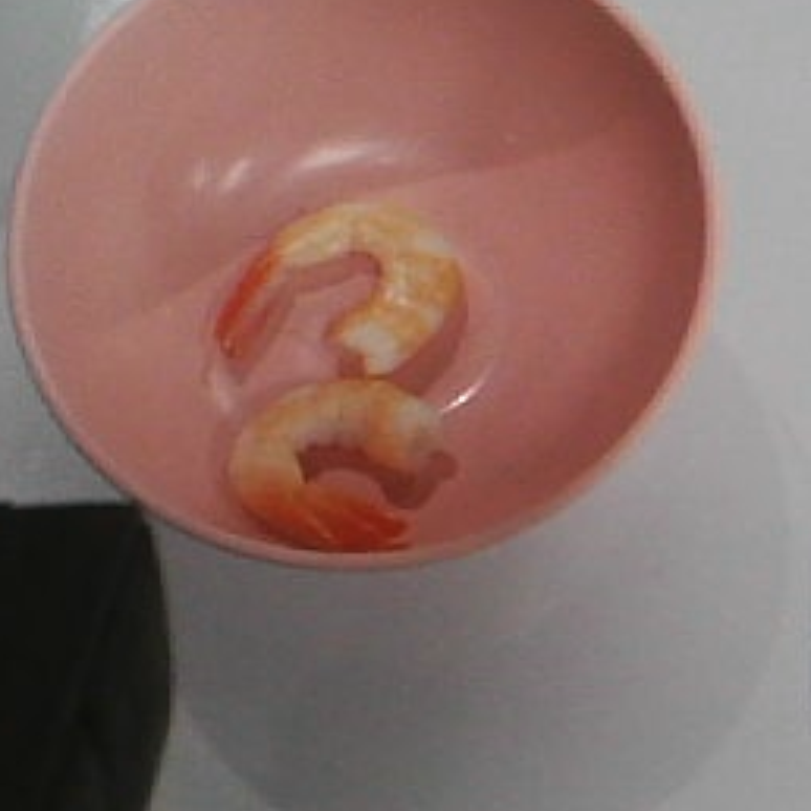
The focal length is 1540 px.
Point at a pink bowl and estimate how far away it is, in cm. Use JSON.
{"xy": [429, 67], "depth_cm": 34.4}
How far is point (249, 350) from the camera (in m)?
0.337
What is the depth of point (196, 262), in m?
0.339
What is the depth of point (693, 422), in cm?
33.9
